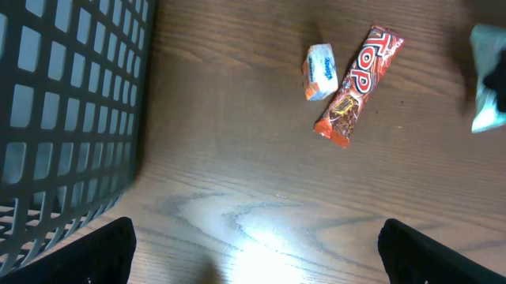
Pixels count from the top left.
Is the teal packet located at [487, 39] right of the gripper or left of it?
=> The teal packet located at [487, 39]? right.
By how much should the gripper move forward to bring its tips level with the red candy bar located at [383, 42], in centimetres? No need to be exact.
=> 29cm forward.
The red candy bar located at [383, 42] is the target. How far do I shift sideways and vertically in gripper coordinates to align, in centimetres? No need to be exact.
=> You'd move 17cm right and 4cm up.
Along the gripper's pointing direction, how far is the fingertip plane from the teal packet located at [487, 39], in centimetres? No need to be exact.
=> 27cm.
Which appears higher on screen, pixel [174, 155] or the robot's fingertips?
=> In the picture, pixel [174, 155] appears higher than the robot's fingertips.
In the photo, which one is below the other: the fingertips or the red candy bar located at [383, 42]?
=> In the photo, the fingertips are below the red candy bar located at [383, 42].
